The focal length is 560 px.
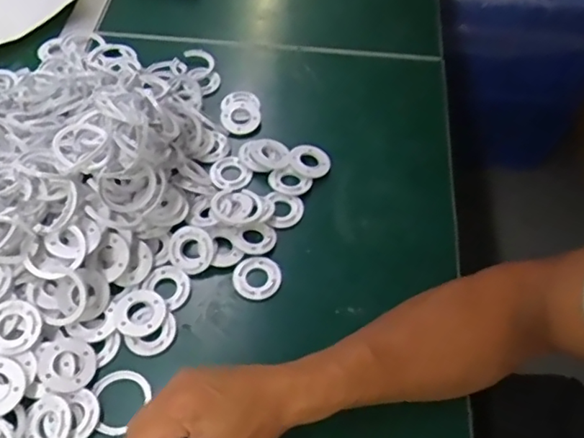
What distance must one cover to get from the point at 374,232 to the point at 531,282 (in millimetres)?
174

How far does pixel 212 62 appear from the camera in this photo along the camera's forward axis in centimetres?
68.1

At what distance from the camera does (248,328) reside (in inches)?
19.84

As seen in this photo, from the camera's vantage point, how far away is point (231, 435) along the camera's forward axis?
36.8cm

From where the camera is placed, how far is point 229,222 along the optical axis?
53.9 cm

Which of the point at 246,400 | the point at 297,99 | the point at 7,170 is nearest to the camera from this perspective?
the point at 246,400

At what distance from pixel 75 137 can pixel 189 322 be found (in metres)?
0.197

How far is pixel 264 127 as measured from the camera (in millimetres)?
624

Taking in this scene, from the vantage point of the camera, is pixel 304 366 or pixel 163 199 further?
pixel 163 199

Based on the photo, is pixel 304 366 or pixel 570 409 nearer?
pixel 304 366

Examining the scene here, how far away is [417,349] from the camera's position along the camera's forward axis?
425mm

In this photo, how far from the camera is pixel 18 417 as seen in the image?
0.452 meters

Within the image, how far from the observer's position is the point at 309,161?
0.608m

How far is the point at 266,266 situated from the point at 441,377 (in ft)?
0.634

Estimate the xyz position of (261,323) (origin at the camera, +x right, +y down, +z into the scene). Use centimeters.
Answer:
(-2.7, 9.5, 50.4)

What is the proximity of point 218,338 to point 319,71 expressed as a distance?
36.8 centimetres

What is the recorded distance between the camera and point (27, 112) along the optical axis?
600 millimetres

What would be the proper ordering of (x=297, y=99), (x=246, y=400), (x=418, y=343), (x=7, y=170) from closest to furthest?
(x=246, y=400), (x=418, y=343), (x=7, y=170), (x=297, y=99)

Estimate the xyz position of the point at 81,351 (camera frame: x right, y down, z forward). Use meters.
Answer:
(-0.178, 0.112, 0.479)

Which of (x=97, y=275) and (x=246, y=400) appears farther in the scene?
(x=97, y=275)

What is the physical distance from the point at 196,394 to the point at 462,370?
203 millimetres

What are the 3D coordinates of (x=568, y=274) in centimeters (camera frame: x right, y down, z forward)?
(20.5, 4.1, 40.6)

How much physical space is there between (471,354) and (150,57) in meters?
0.508
